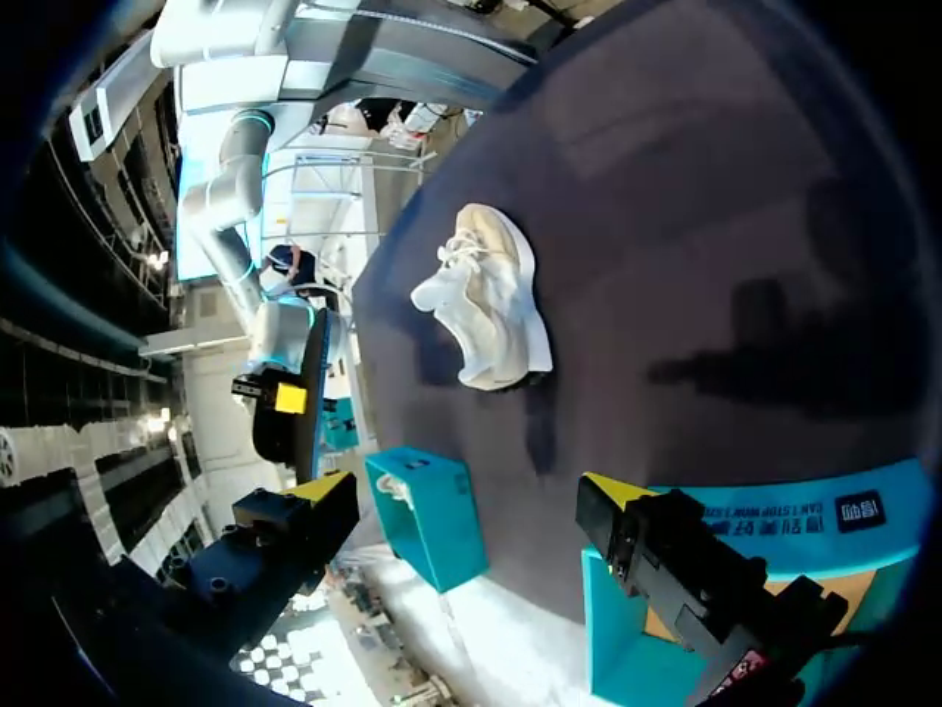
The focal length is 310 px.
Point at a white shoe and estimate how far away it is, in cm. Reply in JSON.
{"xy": [479, 293], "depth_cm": 37.6}
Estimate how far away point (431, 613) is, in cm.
361.4
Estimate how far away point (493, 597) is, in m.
2.18
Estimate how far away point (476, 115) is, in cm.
100.1
